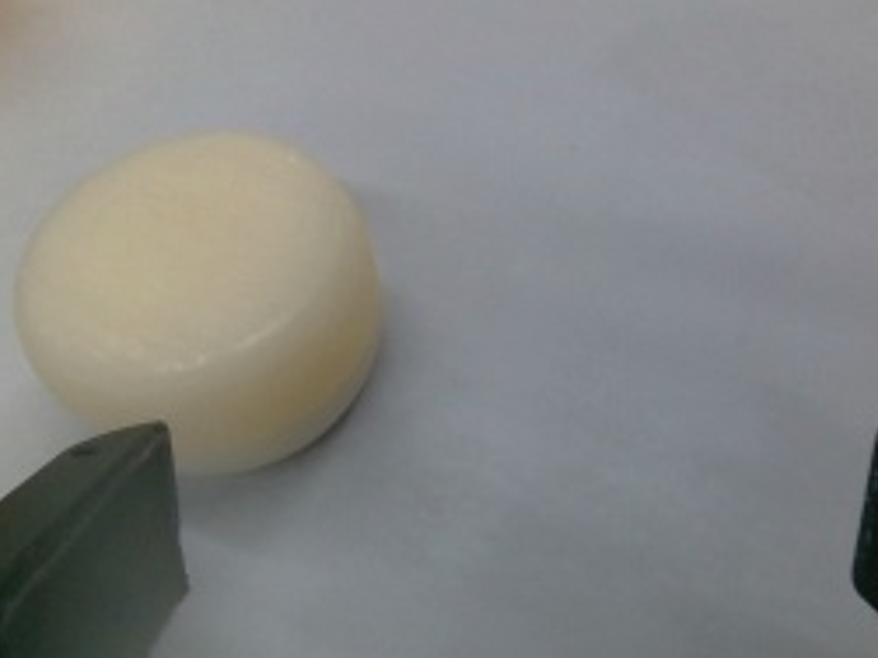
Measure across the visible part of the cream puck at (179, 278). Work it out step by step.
Real size ≈ 6.8 cm
Endpoints: (53, 211), (364, 378)
Apparent size = √((364 - 53)² + (378 - 211)²) = 353 px
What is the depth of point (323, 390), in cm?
13.8
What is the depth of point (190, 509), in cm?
15.4
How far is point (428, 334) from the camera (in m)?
0.167
